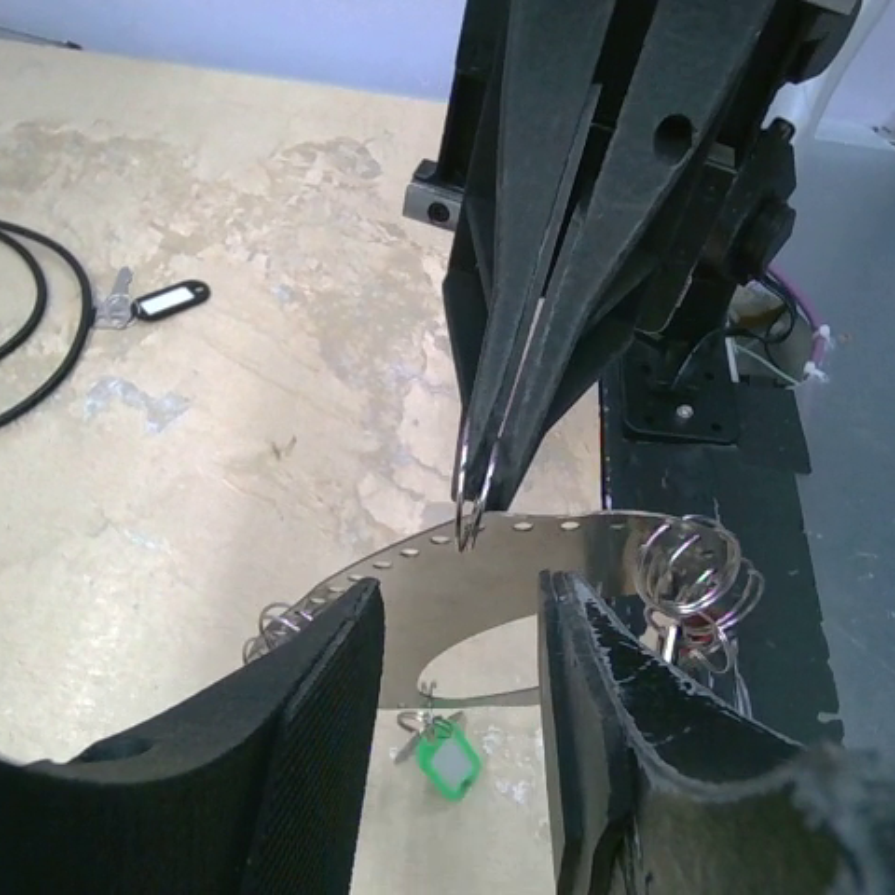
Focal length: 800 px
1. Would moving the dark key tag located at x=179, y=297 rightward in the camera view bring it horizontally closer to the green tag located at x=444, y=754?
Yes
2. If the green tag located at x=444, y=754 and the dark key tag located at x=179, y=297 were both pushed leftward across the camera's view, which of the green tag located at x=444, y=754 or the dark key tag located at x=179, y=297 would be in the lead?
The dark key tag
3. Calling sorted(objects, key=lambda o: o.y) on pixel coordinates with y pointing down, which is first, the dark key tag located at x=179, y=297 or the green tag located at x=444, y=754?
The dark key tag
